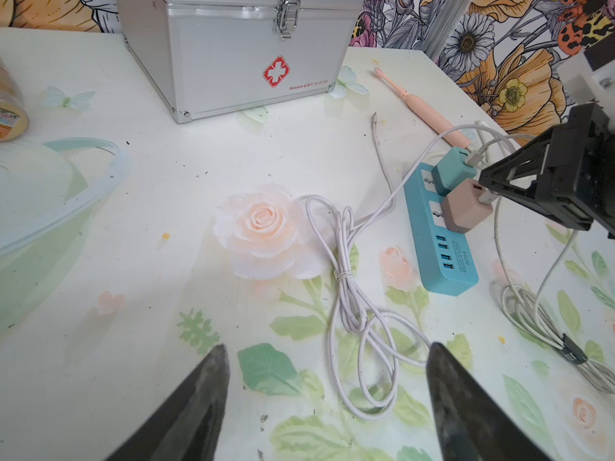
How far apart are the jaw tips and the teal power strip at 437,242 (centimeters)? 24.5
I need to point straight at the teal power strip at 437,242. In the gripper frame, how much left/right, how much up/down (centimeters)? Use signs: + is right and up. 11.7, -8.9
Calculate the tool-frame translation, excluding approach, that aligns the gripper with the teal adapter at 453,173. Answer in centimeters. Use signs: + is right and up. 14.4, -3.3
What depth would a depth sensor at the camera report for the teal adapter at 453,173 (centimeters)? 33.3
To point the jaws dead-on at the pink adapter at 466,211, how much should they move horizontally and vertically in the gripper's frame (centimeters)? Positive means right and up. 14.7, -5.8
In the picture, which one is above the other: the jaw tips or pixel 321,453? the jaw tips
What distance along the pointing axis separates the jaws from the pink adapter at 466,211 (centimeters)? 20.6
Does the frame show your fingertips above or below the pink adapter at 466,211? below
